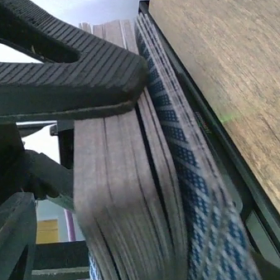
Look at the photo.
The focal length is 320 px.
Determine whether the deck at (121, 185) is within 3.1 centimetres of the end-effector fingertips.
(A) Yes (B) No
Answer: B
